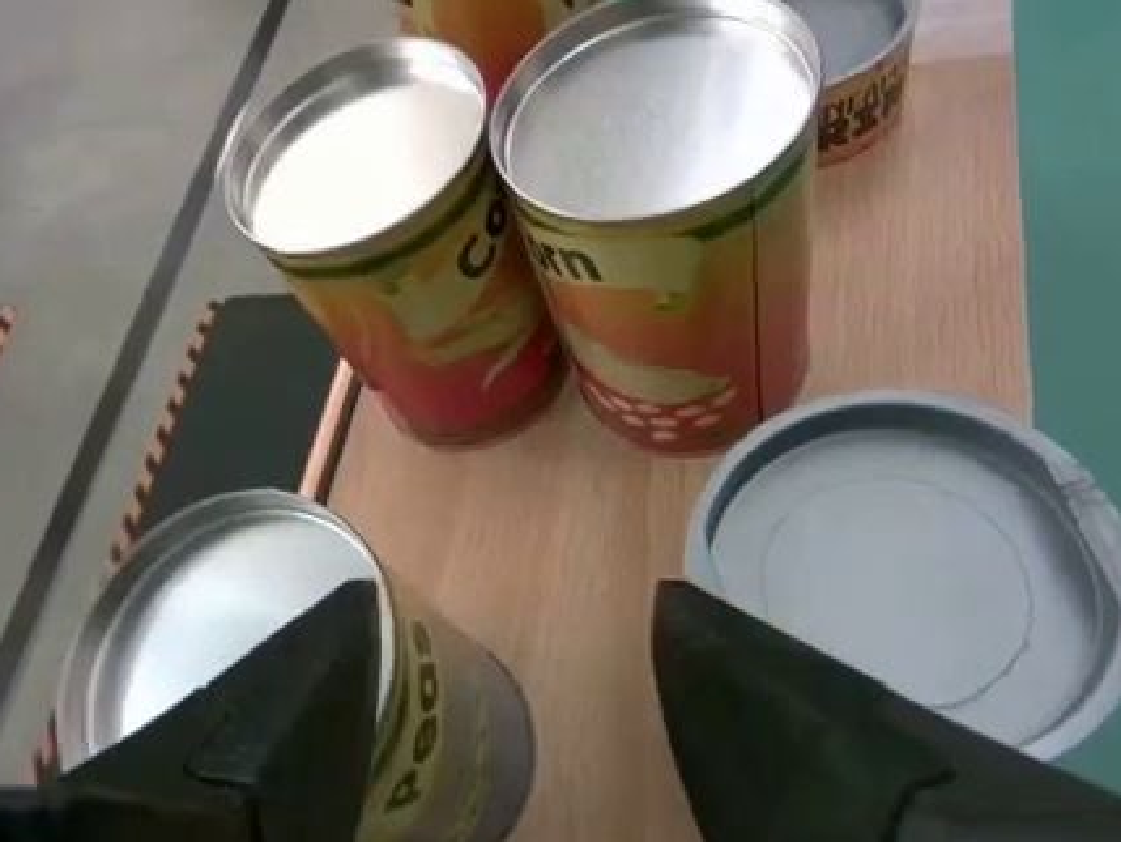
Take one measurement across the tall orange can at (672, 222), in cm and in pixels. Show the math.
True span: about 6.0 cm
Edges: (521, 222), (808, 222)
Span in the image = 808 - 521 = 287 px
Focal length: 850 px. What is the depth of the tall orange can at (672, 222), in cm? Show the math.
Depth = focal length * true span / span in the image = 850 * 6.0 / 287 = 17.8 cm
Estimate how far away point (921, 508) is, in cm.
14.1
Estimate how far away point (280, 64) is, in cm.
211.2
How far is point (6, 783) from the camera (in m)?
1.435
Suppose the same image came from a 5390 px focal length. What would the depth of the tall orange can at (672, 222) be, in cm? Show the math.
Depth = focal length * true span / span in the image = 5390 * 6.0 / 287 = 112.7 cm
